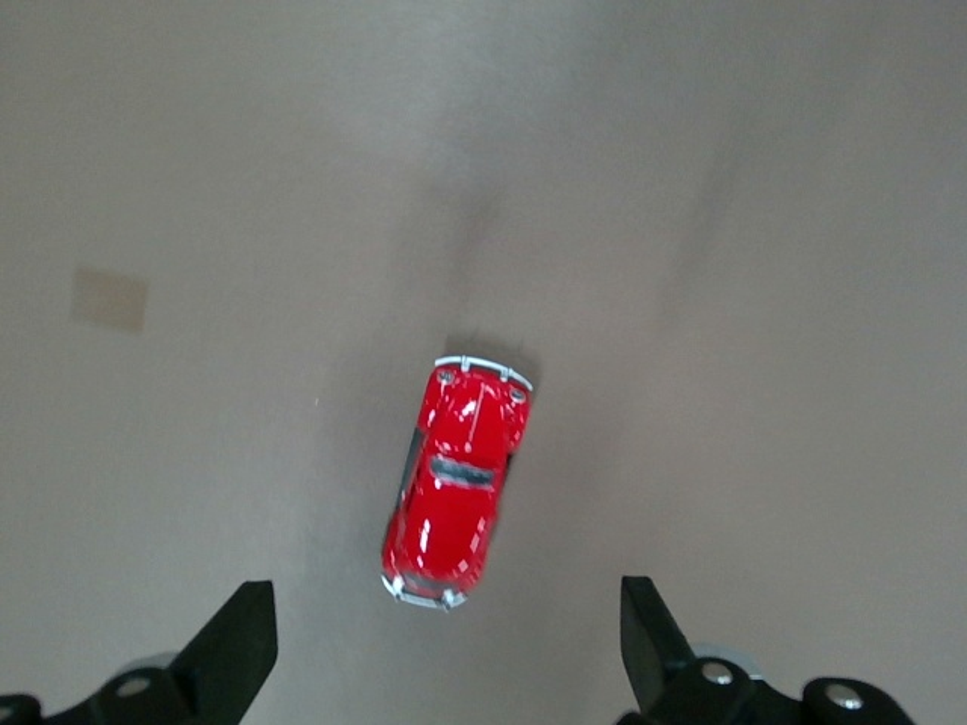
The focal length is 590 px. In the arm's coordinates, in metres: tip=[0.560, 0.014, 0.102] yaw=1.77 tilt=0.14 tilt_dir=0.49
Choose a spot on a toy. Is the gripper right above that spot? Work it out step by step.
Toy: at (458, 485)
Spot straight below the gripper: (454, 479)
Offset right in the image ~ 0.002 m
Offset up in the image ~ -0.002 m
Image right, in the arm's axes = (cos(yaw), sin(yaw)) = (cos(1.77), sin(1.77)) = (-0.198, 0.980)
Image up, in the arm's axes = (-sin(yaw), cos(yaw)) = (-0.980, -0.198)
Move = offset right * image right + offset up * image up = 0.002 * (-0.198, 0.980) + (-0.002) * (-0.980, -0.198) = (0.002, 0.002) m
New position = tip + move = (0.560, 0.014) + (0.002, 0.002) = (0.562, 0.016) m
Length of the move = sqrt(0.002**2 + 0.002**2) = 0.003 m
Lined up (within 0.02 m)? 0.003 < 0.02, so yes
